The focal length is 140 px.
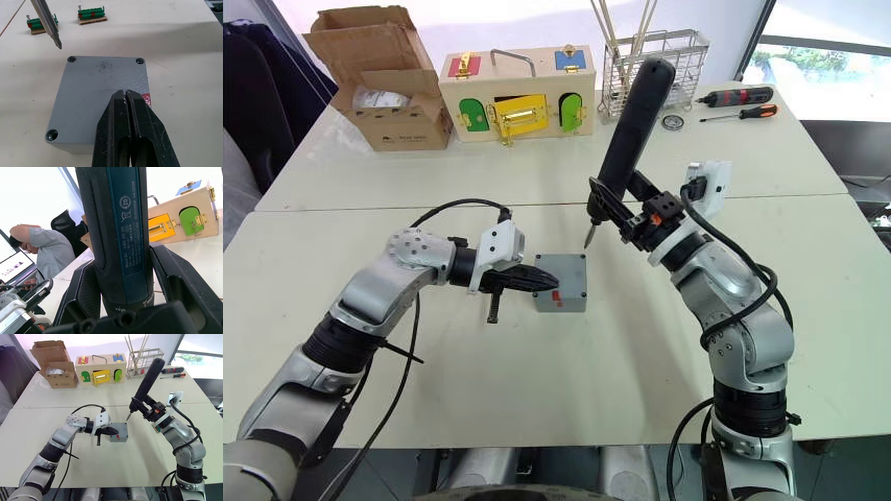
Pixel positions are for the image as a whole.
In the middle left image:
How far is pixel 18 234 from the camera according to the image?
2.961 feet

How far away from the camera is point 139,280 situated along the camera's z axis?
76mm

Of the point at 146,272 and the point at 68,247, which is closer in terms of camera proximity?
the point at 146,272

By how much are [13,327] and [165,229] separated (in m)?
0.38

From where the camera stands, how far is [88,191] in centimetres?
6.0

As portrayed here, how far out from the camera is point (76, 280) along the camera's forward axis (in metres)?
0.07

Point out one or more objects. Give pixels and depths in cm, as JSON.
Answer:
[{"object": "seated person", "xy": [41, 251], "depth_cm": 96.2}]

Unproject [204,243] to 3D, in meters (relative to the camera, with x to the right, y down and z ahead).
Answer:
(0.244, -0.015, 0.352)

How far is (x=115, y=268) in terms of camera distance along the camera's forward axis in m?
0.07

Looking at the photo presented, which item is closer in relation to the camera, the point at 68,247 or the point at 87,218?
the point at 87,218

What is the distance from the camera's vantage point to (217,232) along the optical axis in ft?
1.15

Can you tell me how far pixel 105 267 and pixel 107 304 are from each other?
2.8cm

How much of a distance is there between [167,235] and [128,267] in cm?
36.1

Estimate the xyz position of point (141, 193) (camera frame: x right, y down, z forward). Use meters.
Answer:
(0.014, -0.026, 0.062)

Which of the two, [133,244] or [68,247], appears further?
[68,247]

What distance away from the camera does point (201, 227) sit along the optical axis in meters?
0.35

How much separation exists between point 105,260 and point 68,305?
2.7 centimetres

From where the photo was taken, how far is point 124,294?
77 mm
